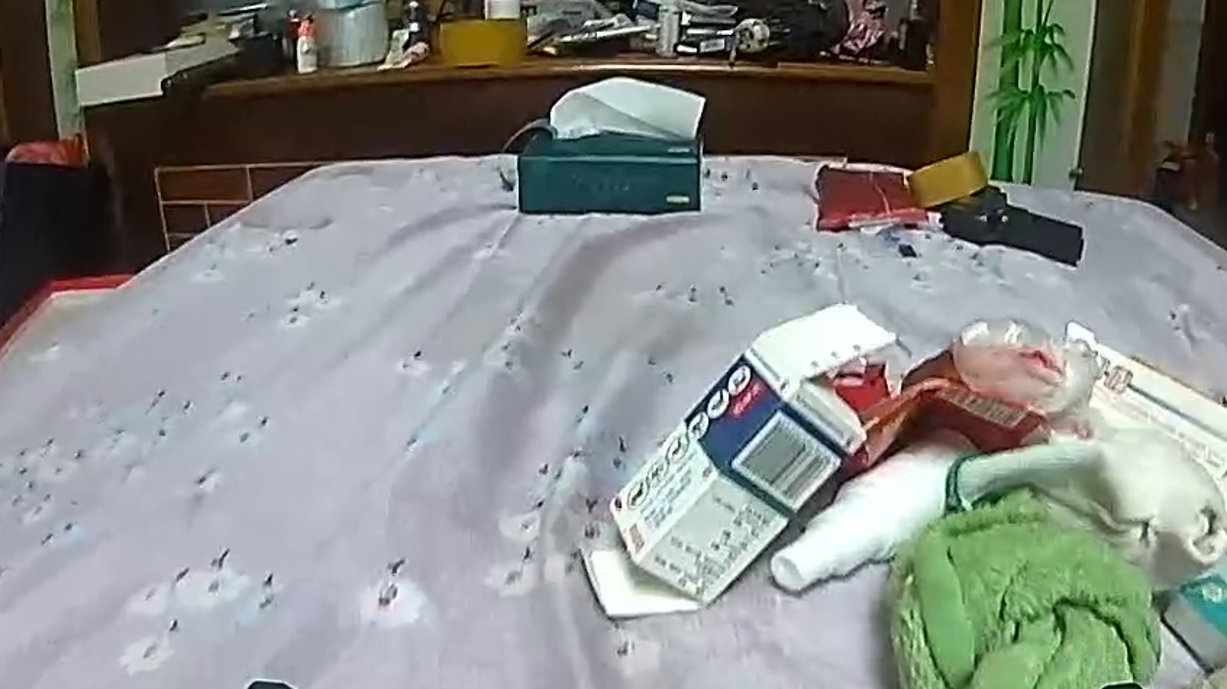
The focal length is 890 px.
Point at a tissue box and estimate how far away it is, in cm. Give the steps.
Location: (562, 171)
Opposite edges: (517, 172), (700, 172)
Apparent size = 700 − 517 = 183 px
True size ≈ 14.6 cm
Distance = focal length × true size / apparent size = 890 × 14.6 / 183 = 71.0 cm
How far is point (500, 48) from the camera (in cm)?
98.9
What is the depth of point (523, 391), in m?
0.410
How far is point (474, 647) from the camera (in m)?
0.265
